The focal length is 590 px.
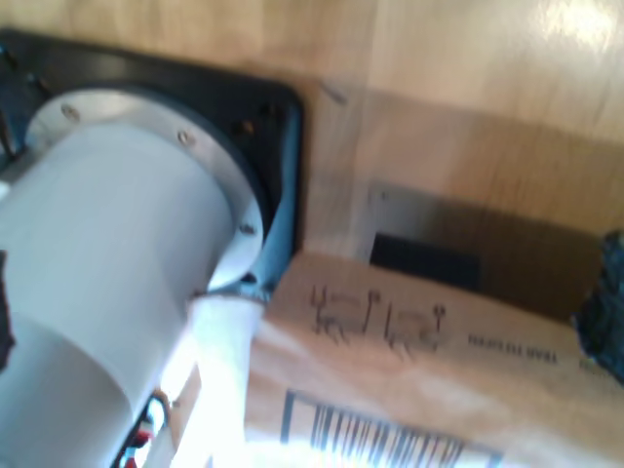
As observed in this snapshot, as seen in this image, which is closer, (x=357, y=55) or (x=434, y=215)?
(x=357, y=55)

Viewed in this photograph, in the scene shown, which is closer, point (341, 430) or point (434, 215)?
point (341, 430)

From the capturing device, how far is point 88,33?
9.97 inches

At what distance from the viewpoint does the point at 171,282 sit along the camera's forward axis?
0.231 meters

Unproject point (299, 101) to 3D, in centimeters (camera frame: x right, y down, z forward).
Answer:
(-0.4, -5.7, 24.8)

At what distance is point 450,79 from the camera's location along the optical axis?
0.736 ft

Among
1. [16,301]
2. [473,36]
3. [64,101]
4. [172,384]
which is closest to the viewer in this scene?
[16,301]

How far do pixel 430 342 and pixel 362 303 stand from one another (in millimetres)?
25

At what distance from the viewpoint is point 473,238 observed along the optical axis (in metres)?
0.272

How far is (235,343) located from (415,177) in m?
0.105

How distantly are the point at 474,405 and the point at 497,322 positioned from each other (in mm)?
28

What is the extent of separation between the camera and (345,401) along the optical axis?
0.673 ft

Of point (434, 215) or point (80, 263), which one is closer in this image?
point (80, 263)

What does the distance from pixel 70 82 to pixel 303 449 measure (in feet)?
0.593

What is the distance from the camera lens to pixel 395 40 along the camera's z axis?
22.0 cm

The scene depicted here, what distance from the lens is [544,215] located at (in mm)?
254

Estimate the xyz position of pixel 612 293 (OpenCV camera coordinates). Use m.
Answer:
(0.063, 0.012, 0.125)

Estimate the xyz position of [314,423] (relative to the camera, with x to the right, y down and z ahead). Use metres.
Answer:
(0.002, 0.068, 0.217)

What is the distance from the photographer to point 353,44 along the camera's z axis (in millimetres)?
225

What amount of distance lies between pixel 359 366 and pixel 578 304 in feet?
0.462

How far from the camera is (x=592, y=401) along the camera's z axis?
18.6 centimetres

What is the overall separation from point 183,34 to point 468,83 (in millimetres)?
114

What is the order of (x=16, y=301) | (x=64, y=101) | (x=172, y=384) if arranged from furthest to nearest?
1. (x=172, y=384)
2. (x=64, y=101)
3. (x=16, y=301)
